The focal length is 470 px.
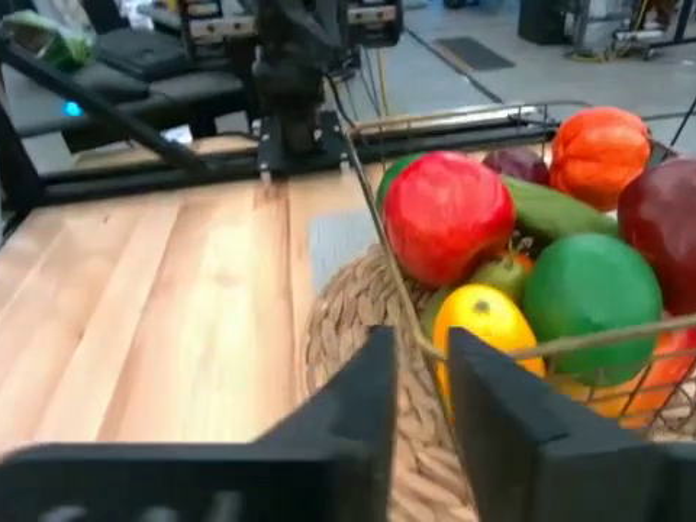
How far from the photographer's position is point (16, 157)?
60.7 cm

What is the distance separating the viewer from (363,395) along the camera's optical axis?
7.1cm

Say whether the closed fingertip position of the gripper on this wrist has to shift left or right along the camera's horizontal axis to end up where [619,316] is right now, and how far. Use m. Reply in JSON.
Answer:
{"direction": "right", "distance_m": 0.111}

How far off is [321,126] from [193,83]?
27.8 centimetres

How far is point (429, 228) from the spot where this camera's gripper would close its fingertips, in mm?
166

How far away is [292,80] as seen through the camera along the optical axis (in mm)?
581

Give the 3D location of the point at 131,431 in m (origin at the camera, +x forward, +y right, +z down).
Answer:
(0.339, -0.151, 0.120)

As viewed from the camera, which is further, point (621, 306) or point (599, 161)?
point (599, 161)

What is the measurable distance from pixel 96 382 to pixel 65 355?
5.1 centimetres

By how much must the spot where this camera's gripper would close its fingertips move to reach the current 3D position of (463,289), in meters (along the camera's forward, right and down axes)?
(0.118, 0.038, -0.005)

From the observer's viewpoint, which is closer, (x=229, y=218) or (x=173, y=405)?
(x=173, y=405)

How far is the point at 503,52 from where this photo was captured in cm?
426.1

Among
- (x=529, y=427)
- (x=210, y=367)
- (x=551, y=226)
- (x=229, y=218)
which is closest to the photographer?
(x=529, y=427)

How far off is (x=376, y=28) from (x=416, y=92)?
130.84 inches

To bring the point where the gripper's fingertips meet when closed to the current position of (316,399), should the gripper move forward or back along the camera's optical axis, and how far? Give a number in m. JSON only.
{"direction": "back", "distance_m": 0.038}

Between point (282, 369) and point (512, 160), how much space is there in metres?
0.25

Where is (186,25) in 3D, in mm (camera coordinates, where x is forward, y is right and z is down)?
(361, -120, -177)

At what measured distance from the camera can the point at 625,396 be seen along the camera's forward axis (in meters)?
0.23

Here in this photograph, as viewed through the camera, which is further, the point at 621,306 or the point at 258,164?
the point at 258,164

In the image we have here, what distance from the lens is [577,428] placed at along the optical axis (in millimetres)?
59

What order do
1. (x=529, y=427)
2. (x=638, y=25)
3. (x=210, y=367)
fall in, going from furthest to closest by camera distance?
(x=638, y=25) → (x=210, y=367) → (x=529, y=427)

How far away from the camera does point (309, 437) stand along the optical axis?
0.195 feet

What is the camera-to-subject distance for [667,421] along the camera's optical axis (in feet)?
0.92

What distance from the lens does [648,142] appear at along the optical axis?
1.029 ft

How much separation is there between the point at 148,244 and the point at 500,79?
370.2 centimetres

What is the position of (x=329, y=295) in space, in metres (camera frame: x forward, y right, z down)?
(0.420, -0.015, 0.030)

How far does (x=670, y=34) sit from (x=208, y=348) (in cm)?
485.1
